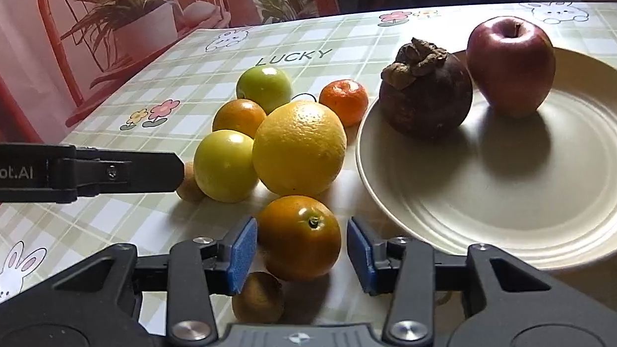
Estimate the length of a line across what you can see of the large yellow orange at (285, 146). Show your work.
Actual span ≈ 5.4 cm
Opposite edges: (253, 145), (345, 150)
Apparent span = √((345 − 253)² + (150 − 145)²) = 92 px
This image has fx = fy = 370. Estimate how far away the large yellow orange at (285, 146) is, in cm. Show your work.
Depth = focal length × actual span ÷ apparent span = 370 × 5.4 ÷ 92 = 21.7 cm
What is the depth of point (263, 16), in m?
0.97
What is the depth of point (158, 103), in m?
0.43
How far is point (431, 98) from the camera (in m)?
0.20
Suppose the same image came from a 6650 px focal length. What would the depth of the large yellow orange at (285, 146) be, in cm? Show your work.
Depth = focal length × actual span ÷ apparent span = 6650 × 5.4 ÷ 92 = 390.3 cm
